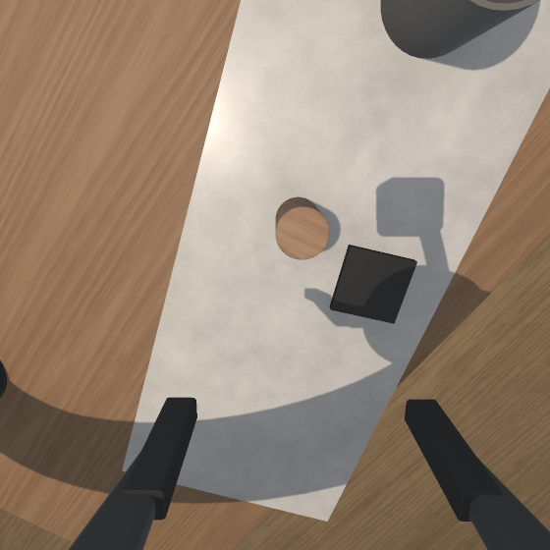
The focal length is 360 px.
### 100 mm: is the spot at (478, 57) farther than that from the camera? Return a boolean.
true

### How far is the cylinder located at (301, 229) from where the picture was taken?
263 mm

### distance from camera to the tile located at (372, 284)?
332 mm

### The cylinder located at (301, 229) and the tile located at (372, 284): distance?
107 mm

### From where the camera stands, is the spot at (502, 400) or the spot at (295, 545) closer?
the spot at (502, 400)

### What's the distance to the spot at (293, 201) from the camera position?
290 mm

### Check if the spot at (379, 491) is closer to camera than the spot at (212, 455). Return a boolean.
false

